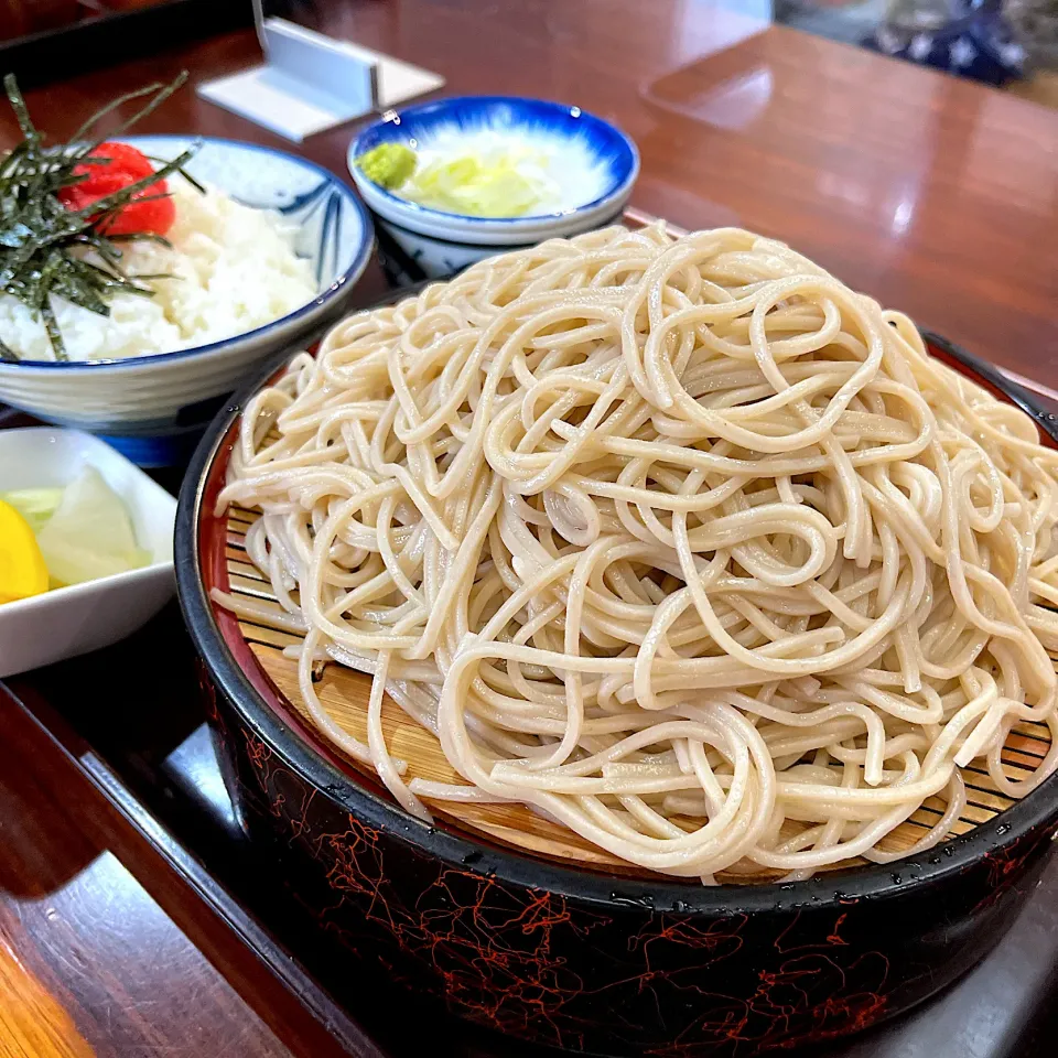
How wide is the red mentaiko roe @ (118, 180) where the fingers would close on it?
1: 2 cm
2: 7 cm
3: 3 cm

3

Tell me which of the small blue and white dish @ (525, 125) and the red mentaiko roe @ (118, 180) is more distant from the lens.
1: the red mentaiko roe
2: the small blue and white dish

2

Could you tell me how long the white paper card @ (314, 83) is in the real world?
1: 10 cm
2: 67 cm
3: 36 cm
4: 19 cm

1

